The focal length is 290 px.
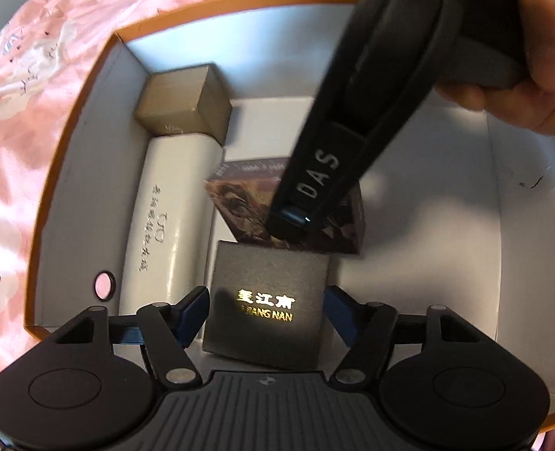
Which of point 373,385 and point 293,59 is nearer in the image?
point 373,385

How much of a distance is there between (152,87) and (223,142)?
7.6 cm

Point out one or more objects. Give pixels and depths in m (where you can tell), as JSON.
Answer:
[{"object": "card box", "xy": [242, 196]}, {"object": "orange-rimmed box", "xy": [84, 93], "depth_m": 0.143}, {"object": "white rounded case", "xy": [173, 212], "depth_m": 0.199}, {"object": "tan cardboard cube", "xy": [184, 100], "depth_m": 0.186}]

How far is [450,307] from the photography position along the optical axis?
170 millimetres

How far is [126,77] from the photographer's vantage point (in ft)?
0.579

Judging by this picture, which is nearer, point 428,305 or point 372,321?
point 372,321

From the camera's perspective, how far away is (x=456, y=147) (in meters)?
0.193

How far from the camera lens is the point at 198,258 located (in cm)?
19.9

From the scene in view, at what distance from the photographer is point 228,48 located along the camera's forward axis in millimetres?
177

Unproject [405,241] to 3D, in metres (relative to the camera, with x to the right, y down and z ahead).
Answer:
(0.089, 0.011, 0.187)

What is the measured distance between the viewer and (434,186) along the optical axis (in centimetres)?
19.1

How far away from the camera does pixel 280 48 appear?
6.86 inches

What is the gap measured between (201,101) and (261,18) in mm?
73

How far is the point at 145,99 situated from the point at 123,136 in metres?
0.035

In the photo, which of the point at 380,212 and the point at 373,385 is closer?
the point at 373,385

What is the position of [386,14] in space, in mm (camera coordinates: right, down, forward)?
(17, -32, 33)

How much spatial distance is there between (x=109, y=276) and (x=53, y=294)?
0.055 metres

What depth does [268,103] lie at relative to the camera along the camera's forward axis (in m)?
0.235
